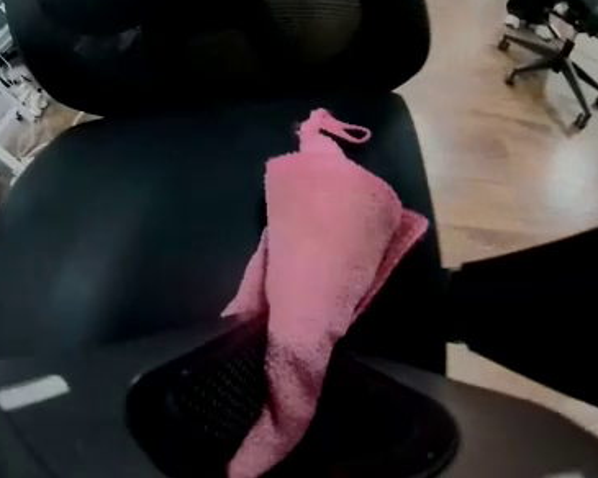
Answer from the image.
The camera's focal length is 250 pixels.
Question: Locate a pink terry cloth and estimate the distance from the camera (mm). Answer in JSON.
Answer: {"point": [331, 244], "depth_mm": 98}

